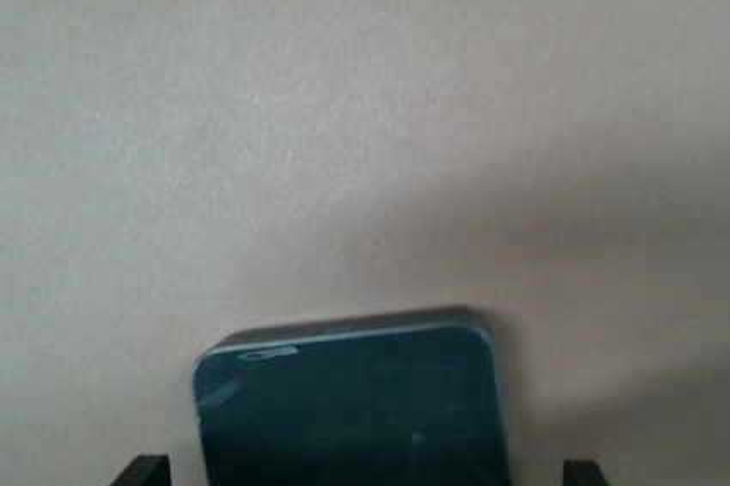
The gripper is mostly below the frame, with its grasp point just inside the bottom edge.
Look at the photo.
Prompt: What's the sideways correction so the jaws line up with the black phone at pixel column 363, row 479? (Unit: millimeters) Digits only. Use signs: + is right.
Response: -2

